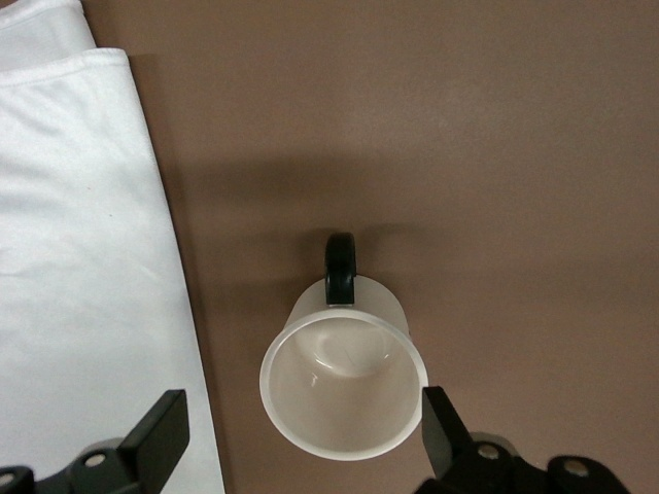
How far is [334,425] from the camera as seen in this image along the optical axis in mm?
261

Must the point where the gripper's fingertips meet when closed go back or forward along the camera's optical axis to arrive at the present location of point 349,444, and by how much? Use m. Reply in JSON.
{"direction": "forward", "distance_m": 0.081}

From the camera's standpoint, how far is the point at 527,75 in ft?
0.835

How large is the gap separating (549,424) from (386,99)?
27.7cm

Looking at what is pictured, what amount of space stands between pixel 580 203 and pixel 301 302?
0.662ft

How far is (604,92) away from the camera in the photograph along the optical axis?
25.3 cm

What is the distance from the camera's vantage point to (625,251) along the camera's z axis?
275 mm

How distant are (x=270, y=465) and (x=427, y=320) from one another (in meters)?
0.188

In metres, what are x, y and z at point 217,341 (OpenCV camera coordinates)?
(-0.091, 0.074, 0.317)

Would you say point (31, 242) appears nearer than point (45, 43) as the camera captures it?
No

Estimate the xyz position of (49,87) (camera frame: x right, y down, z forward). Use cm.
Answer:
(-19.7, -11.2, 27.6)

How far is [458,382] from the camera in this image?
0.309 meters

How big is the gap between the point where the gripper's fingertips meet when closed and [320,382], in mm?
142

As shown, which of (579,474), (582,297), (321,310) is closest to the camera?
(579,474)

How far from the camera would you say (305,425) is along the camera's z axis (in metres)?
0.252

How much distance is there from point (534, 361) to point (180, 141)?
0.308 metres

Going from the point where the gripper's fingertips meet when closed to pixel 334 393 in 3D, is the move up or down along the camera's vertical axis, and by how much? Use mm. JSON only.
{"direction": "down", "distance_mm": 47}

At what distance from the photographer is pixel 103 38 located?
270mm

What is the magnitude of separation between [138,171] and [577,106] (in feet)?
0.989

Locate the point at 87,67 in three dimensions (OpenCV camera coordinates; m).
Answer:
(-0.165, -0.123, 0.267)

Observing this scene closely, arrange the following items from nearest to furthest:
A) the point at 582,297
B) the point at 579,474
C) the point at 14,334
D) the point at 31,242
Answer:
the point at 579,474, the point at 582,297, the point at 31,242, the point at 14,334

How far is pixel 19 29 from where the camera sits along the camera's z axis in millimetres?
268

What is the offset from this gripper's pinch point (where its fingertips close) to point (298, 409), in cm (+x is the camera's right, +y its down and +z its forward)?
(-1.1, 4.5, 9.6)

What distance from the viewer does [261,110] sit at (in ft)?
0.895

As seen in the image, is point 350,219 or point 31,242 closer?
point 350,219

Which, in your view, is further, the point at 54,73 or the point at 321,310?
the point at 54,73

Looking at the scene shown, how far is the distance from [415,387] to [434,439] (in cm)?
10.8
